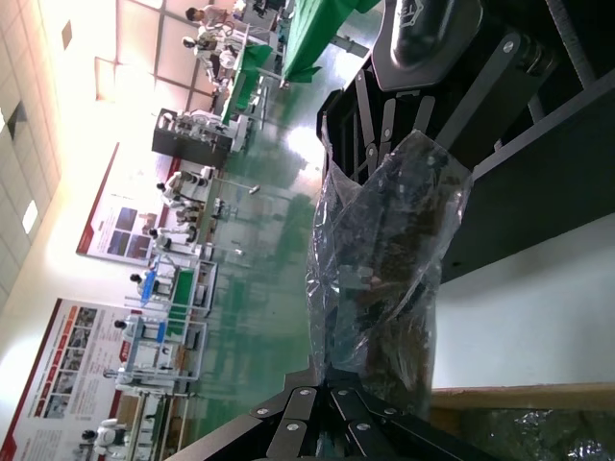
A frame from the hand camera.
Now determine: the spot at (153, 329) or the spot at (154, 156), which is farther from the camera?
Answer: The spot at (154, 156).
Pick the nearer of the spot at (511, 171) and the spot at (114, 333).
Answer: The spot at (511, 171).
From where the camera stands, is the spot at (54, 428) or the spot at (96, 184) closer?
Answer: The spot at (54, 428).
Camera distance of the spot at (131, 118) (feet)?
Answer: Approx. 26.2 feet.
